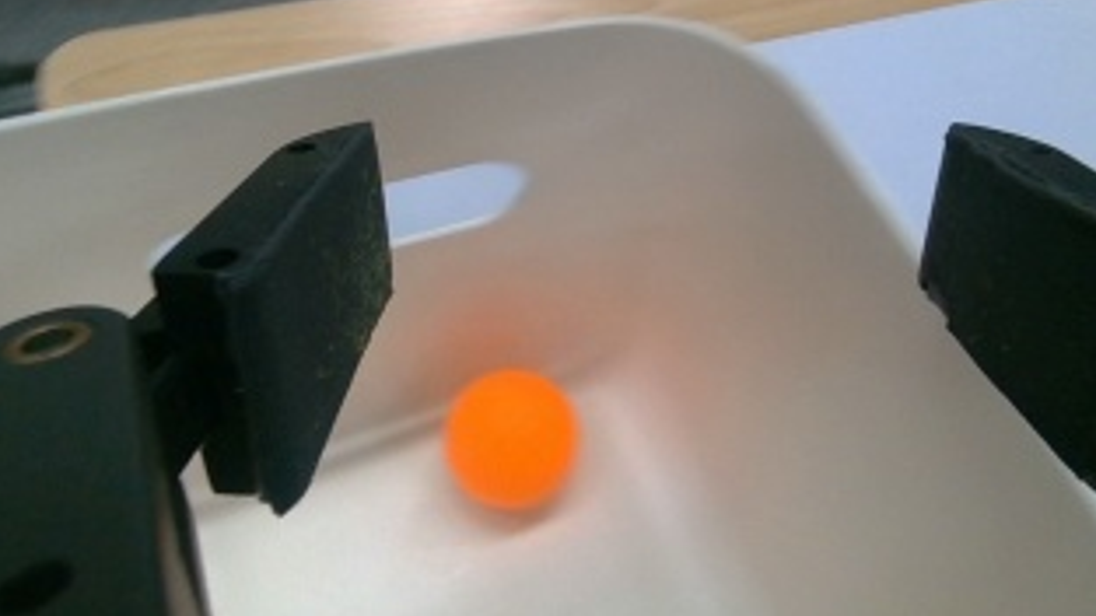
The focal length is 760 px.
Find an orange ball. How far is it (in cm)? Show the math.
Position in the image: (512, 421)
Opposite edges: (511, 372), (511, 509)
Size in the image = 509 - 372 = 137 px
Physical size ≈ 4.1 cm
Distance from the camera = focal length * physical size / size in the image = 760 * 4.1 / 137 = 22.7 cm
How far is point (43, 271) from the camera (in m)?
0.15
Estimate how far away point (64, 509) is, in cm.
5.1
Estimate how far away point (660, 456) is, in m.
0.25
